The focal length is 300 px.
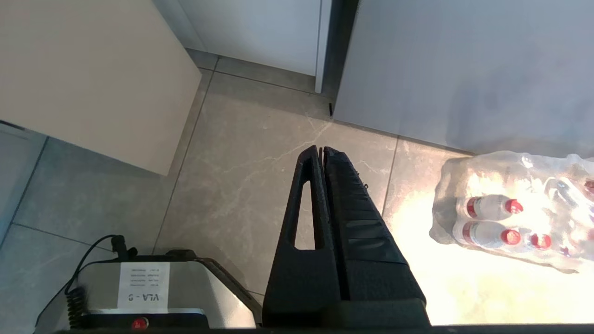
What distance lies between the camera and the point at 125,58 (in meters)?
0.529

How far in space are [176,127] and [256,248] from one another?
0.374 m

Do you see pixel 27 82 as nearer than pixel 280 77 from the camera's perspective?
Yes

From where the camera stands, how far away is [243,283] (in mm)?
749

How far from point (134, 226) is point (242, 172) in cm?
31.6

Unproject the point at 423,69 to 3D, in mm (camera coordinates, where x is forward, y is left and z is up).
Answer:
(485, -204, 162)

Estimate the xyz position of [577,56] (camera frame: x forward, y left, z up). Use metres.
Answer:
(0.386, -0.363, 0.145)

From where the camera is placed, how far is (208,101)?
2.673 feet

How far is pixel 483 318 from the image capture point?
73.3 cm

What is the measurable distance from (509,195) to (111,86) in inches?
31.45

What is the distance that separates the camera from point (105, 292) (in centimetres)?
56.5

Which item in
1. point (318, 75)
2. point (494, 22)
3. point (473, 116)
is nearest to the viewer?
point (494, 22)

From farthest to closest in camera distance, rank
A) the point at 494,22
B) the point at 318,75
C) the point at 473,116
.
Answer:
the point at 318,75
the point at 473,116
the point at 494,22

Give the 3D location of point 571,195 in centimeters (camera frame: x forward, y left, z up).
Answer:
(61.6, -56.8, -5.7)

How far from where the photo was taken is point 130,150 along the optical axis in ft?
2.000

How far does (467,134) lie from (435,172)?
13.8 centimetres

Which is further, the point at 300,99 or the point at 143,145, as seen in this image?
the point at 300,99

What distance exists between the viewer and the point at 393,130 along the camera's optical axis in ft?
2.444

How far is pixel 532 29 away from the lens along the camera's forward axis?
0.361 metres

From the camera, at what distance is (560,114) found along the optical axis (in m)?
0.510

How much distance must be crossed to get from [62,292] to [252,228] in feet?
1.329

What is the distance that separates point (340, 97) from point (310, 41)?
0.134 metres
